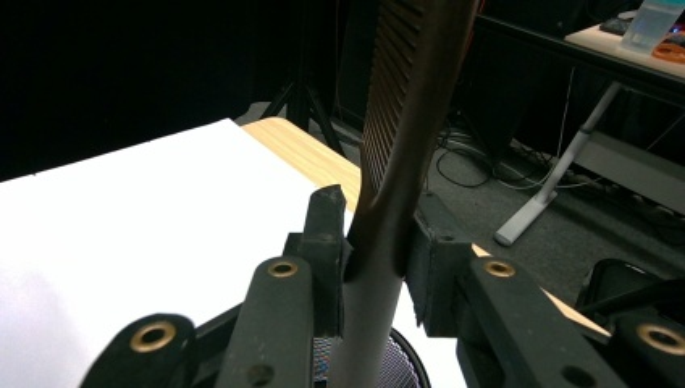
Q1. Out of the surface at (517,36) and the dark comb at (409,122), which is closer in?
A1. Of the two, the surface at (517,36) and the dark comb at (409,122), the one nearest the camera is the dark comb at (409,122).

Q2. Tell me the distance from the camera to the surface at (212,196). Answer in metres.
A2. By my estimate, the surface at (212,196) is 0.40 meters from the camera.

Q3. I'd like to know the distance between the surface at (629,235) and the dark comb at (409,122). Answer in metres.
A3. Measured point to point, the surface at (629,235) and the dark comb at (409,122) are 1.89 meters apart.

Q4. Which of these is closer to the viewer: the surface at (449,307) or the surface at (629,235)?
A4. Weighing the surface at (449,307) against the surface at (629,235) for camera distance, the nearer is the surface at (449,307).

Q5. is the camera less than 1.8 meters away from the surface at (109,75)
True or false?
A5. True

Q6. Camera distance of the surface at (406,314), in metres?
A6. Seen from the camera, the surface at (406,314) lies at a depth of 0.32 meters.

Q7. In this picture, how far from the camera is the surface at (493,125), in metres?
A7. The distance between the lens and the surface at (493,125) is 1.57 meters.

